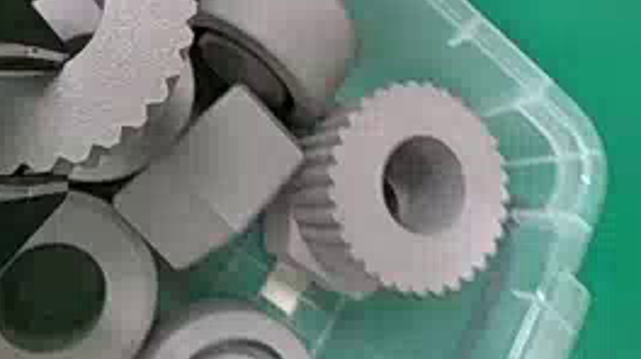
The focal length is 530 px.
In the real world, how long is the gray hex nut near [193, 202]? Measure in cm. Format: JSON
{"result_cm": 8.6}

